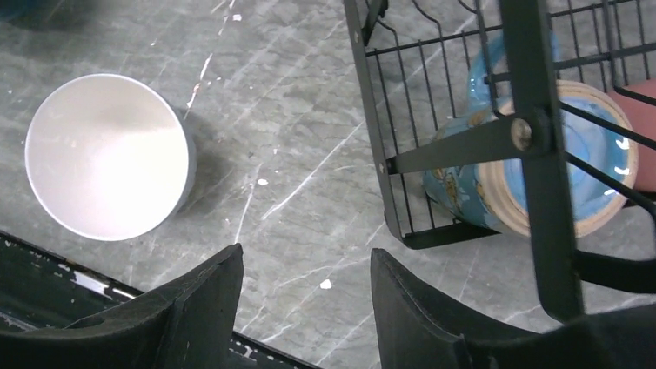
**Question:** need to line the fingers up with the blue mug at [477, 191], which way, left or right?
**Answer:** Right

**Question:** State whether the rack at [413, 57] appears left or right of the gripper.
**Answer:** Right

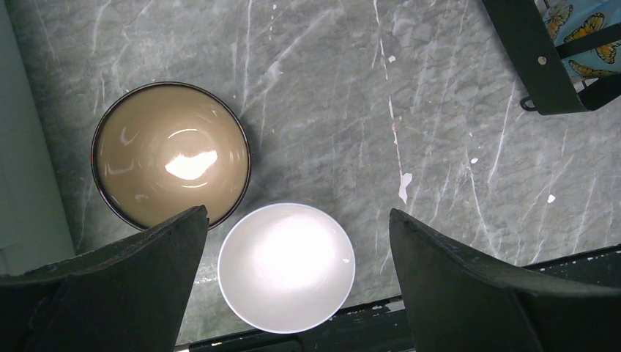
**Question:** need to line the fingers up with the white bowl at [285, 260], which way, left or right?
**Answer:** Left

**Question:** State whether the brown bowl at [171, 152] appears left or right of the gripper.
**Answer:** Left

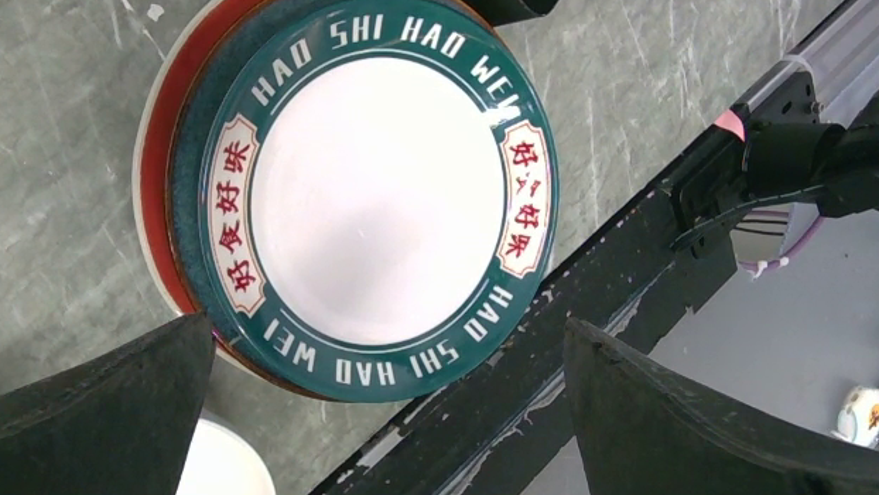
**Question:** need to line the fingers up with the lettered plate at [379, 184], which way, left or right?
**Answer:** Left

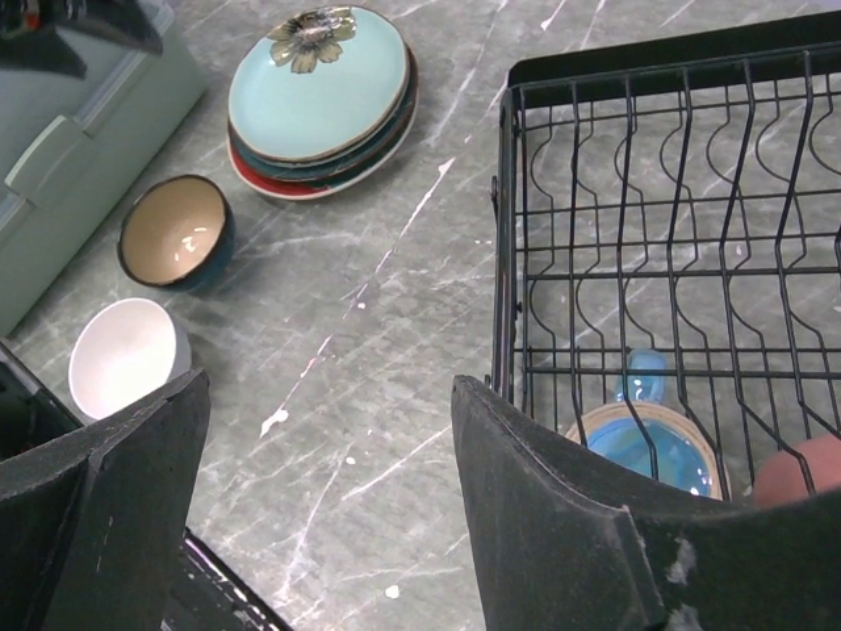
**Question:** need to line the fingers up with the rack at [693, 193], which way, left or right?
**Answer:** Right

